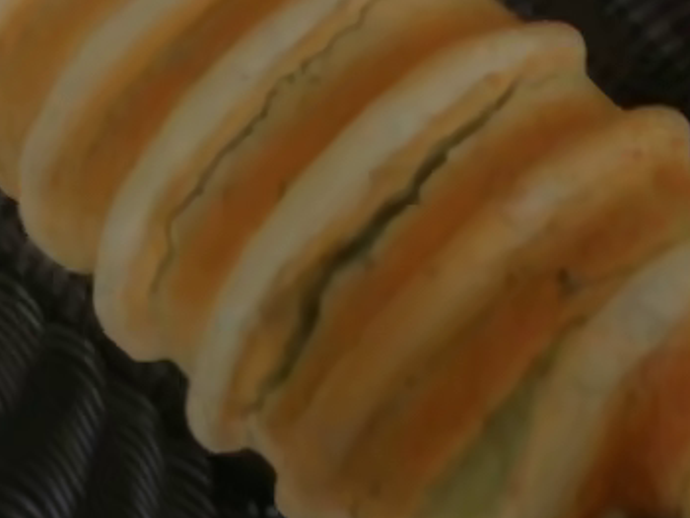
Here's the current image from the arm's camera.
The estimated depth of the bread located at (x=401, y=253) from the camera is 5.2 inches.
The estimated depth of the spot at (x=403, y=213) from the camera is 5.2 inches.
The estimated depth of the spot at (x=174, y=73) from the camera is 5.7 inches.
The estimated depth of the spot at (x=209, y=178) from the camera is 5.6 inches.
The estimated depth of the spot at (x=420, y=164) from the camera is 5.2 inches.
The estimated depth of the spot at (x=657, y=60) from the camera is 12.1 inches.
